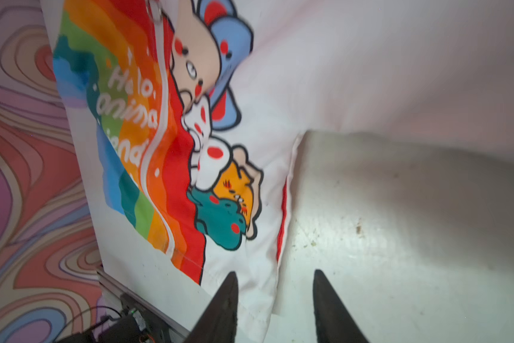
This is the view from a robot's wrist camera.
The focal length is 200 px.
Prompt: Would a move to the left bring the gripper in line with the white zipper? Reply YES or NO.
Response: YES.

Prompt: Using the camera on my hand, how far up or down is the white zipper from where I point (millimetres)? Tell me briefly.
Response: Looks like 133 mm up.

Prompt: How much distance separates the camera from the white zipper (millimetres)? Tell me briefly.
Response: 206 mm.

